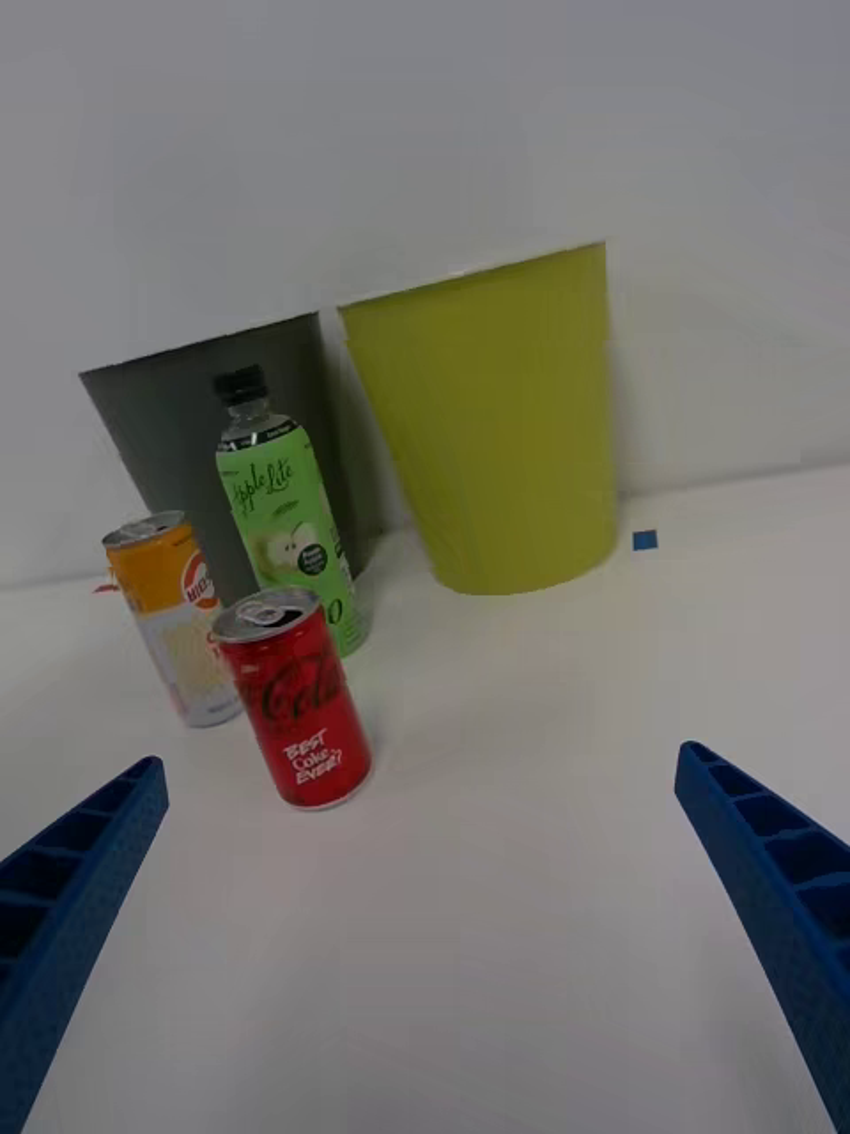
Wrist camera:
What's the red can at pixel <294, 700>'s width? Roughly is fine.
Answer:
5cm
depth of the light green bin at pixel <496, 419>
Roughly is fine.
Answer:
46cm
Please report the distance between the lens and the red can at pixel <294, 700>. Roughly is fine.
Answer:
32cm
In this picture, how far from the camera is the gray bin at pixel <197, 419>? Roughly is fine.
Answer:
50cm
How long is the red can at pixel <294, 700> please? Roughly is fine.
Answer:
11cm
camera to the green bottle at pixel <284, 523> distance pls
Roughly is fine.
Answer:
45cm
